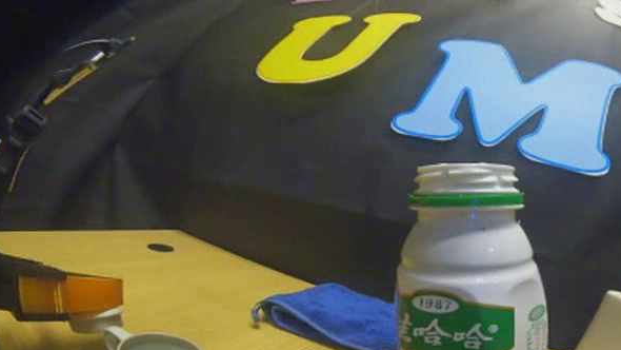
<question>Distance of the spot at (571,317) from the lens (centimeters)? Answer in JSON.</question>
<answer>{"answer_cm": 31.3}</answer>
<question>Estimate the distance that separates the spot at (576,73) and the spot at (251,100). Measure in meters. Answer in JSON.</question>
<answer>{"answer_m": 0.661}</answer>
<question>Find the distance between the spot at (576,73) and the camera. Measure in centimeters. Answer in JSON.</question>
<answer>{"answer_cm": 36.7}</answer>
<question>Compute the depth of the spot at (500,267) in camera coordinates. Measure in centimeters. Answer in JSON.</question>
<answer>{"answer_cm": 8.2}</answer>
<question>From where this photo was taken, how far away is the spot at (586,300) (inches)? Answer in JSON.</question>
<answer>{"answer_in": 12.0}</answer>
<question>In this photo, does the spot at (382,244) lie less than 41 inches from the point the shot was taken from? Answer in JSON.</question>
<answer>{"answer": true}</answer>
